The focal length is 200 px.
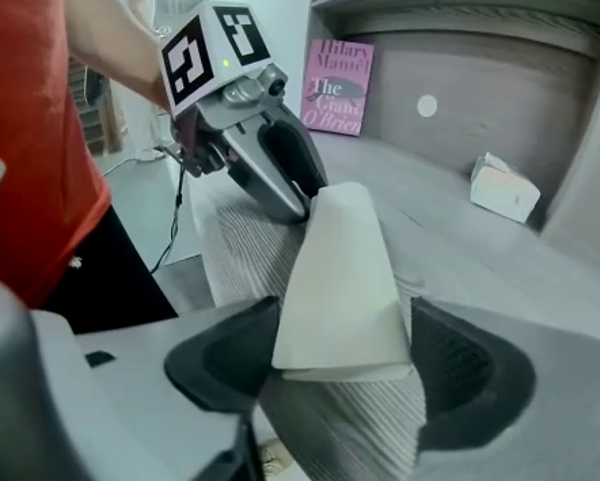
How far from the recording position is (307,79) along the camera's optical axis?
0.422 m

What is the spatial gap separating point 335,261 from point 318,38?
60.5 cm

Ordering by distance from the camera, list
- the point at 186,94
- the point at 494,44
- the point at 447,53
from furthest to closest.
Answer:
the point at 447,53
the point at 494,44
the point at 186,94

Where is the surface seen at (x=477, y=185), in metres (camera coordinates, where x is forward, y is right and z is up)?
(0.213, 0.246, 0.069)

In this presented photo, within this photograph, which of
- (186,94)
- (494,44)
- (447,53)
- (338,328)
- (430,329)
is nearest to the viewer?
(430,329)

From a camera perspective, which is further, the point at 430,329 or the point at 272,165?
the point at 272,165

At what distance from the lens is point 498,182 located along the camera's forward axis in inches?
7.40

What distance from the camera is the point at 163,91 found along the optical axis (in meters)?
0.140

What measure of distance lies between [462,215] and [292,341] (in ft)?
0.814

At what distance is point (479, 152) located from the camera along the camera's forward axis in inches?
10.65

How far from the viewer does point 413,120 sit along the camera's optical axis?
367 mm

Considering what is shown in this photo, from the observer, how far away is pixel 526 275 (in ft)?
0.423

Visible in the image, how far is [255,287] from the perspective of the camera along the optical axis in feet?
0.475

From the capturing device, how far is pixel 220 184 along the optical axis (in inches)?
10.24

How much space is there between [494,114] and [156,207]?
52.54 inches

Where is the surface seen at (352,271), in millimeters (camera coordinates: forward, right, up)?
(106, 27, -17)

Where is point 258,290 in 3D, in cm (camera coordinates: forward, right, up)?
(14.9, -3.0, -3.5)

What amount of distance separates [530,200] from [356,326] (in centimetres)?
29.8

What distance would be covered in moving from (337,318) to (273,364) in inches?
1.37

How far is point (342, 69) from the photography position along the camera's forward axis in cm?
38.9

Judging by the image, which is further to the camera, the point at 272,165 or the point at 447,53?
the point at 447,53

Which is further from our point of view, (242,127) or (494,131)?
(494,131)

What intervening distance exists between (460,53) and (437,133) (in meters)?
0.176
